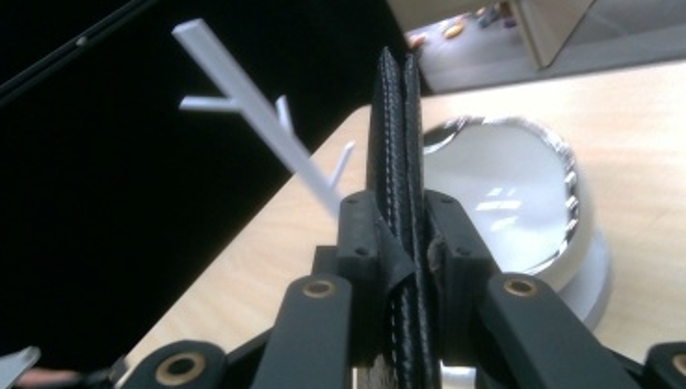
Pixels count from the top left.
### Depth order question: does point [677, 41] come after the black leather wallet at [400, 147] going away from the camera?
yes

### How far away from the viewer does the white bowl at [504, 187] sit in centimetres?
25.4 cm or so.

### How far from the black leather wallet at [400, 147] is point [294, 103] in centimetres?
Approximately 127.8 cm.

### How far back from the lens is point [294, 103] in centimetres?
Close to 135.8 cm.

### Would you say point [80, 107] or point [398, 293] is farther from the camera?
Point [80, 107], by depth.

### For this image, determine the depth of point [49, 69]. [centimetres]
Its depth is about 99.8 cm.

